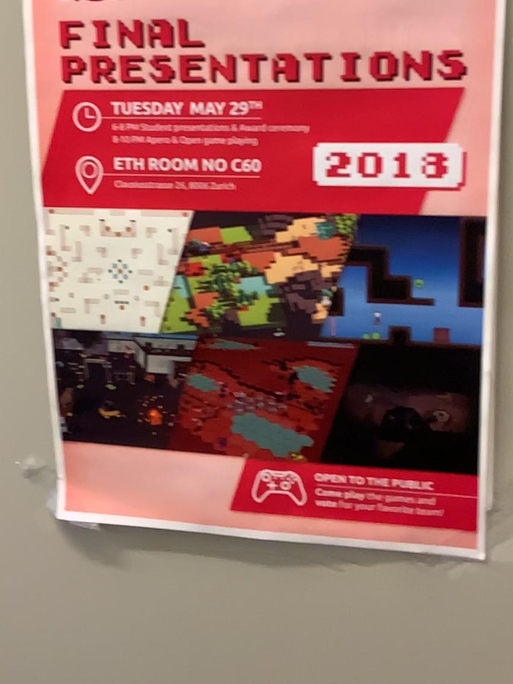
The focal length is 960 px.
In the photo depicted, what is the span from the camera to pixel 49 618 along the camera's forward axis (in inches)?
29.1

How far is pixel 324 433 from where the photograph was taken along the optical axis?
0.63m

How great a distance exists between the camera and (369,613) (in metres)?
0.67

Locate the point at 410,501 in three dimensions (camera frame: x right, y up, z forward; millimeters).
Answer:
(101, -104, 637)

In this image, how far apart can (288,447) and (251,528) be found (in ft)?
0.22

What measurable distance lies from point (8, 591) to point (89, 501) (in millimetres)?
111

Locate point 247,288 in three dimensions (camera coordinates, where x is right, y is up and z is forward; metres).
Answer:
(-0.01, 0.03, 0.62)

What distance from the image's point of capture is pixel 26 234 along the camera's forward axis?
65cm

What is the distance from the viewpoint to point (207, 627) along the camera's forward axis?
27.9 inches

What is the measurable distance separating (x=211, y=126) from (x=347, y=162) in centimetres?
9

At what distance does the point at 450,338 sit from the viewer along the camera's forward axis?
1.96 feet

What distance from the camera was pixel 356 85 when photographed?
565 millimetres

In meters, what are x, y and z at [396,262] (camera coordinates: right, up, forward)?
(0.09, 0.05, 0.59)

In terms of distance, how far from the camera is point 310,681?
700mm

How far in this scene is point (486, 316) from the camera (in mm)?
588
